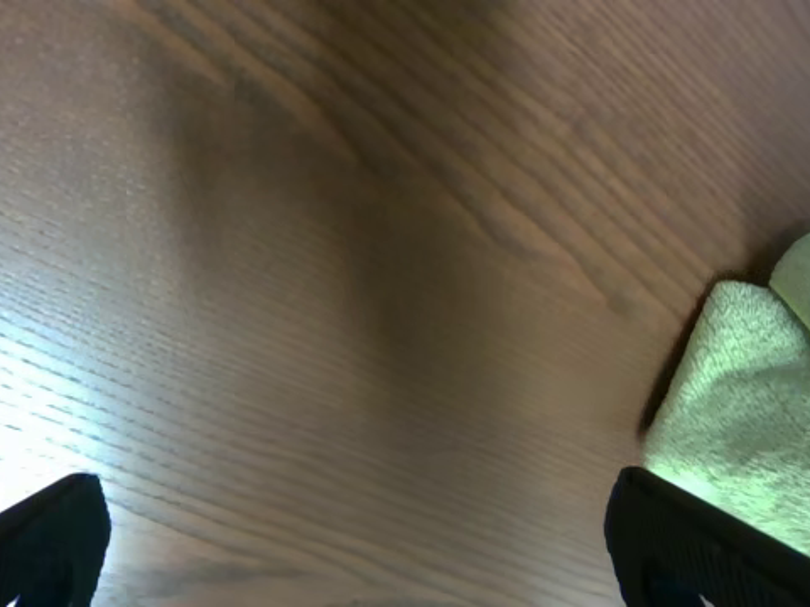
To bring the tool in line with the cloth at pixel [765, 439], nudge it right.
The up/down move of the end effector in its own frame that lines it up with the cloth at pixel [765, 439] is 10.9 centimeters down.
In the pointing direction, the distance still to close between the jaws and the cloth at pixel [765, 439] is 14.5 centimeters.
